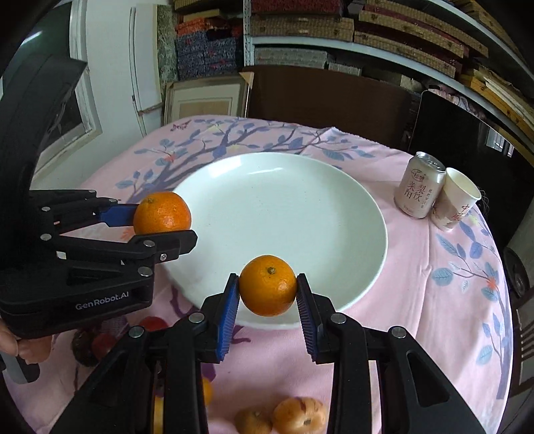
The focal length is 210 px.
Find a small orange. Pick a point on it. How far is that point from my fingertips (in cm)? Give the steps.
Where the fingertips would meet: pixel (270, 284), depth ≈ 12.9 cm
Small orange: pixel (268, 285), depth ≈ 10.7 cm
Forward = object depth - fingertip depth = 10.7 - 12.9 = -2.2 cm
Right of the fingertips ≈ -0.1 cm
Down from the fingertips ≈ -0.5 cm
Straight-line distance = sqrt(forward^2 + right^2 + down^2) = sqrt((-2.2)^2 + (-0.1)^2 + (-0.5)^2) = 2.3 cm
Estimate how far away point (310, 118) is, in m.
0.933
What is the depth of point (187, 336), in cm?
6.2
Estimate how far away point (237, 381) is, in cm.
13.1
